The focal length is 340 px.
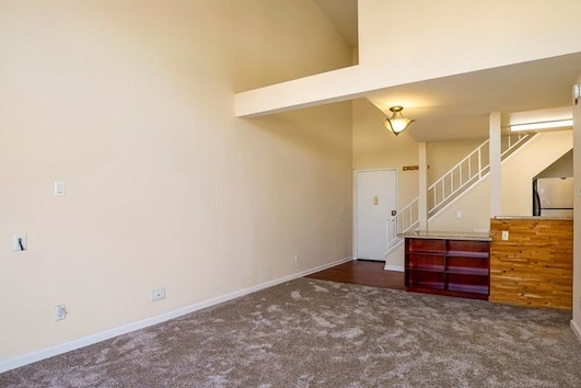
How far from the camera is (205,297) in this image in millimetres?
4133

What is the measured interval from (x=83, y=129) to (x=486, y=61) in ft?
11.9

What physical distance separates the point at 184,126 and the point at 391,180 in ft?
16.3

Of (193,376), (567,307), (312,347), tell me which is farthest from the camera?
(567,307)

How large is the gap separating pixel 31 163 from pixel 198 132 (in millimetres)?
1760

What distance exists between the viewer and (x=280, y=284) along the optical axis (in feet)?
17.2

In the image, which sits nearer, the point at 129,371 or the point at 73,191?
the point at 129,371

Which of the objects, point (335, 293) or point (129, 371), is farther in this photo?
point (335, 293)

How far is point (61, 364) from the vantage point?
265 cm

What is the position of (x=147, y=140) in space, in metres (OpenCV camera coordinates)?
(-1.49, -0.55, 3.58)

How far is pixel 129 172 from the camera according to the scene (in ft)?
11.2

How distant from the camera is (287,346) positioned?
2876 millimetres

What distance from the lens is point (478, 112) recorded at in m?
4.57

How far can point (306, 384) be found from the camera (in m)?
2.25

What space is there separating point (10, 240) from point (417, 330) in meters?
3.57

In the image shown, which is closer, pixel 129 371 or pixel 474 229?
pixel 129 371

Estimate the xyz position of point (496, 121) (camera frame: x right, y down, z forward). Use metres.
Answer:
(2.79, -0.98, 4.58)

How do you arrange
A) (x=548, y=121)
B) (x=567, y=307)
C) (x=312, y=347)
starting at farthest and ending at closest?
(x=548, y=121) → (x=567, y=307) → (x=312, y=347)

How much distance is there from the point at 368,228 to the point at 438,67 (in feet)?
16.1

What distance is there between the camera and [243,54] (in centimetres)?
491

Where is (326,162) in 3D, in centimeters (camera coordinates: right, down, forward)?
(73, -62, 684)

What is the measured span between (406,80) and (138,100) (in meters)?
2.70

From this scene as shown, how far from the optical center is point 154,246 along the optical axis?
142 inches
